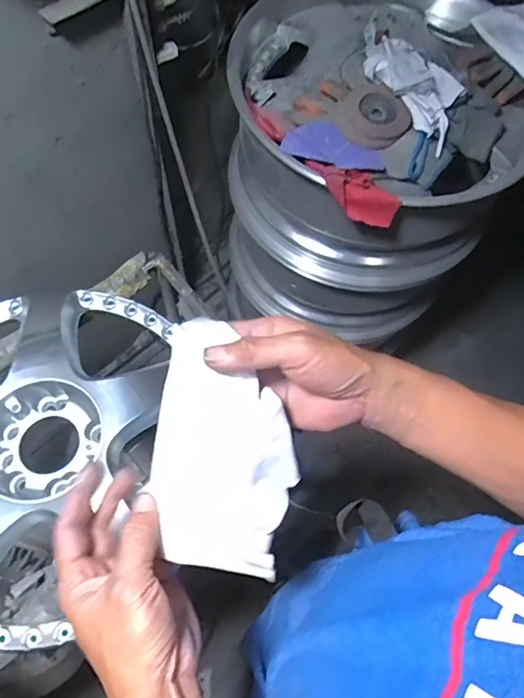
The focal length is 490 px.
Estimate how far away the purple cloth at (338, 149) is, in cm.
66.8
